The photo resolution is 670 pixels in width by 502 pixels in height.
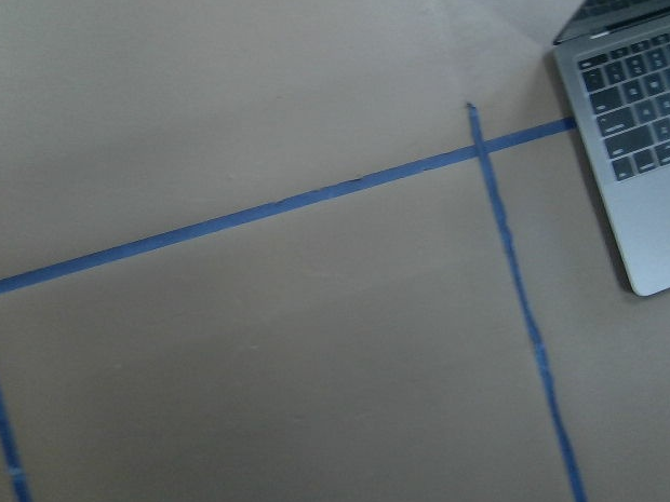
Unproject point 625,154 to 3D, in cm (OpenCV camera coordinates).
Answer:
(23.3, -7.7, 40.2)

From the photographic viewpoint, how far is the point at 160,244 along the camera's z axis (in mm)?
378

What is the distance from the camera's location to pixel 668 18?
0.406 metres

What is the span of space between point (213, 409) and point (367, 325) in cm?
13.2

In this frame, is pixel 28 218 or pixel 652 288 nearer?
pixel 28 218

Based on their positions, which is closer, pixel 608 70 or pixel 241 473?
pixel 241 473

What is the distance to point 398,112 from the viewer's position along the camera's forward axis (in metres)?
0.393

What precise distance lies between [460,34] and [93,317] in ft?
1.173

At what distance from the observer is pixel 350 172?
15.33 inches

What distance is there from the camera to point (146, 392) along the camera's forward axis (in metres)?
0.374

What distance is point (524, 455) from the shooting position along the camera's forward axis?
0.392m

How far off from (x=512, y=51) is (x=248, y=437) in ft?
1.200

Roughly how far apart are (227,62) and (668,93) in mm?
354

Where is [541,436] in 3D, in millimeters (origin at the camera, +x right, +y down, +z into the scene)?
(162, 146, 393)

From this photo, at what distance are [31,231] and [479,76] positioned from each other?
1.187 feet

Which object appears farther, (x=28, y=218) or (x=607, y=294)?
(x=607, y=294)

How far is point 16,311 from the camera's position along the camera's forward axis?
369 millimetres

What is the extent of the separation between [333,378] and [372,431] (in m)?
0.051

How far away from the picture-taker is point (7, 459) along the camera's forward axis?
366 millimetres

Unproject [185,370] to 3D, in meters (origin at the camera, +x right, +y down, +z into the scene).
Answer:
(-0.112, 0.090, 0.377)

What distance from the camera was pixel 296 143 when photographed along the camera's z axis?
0.387 m
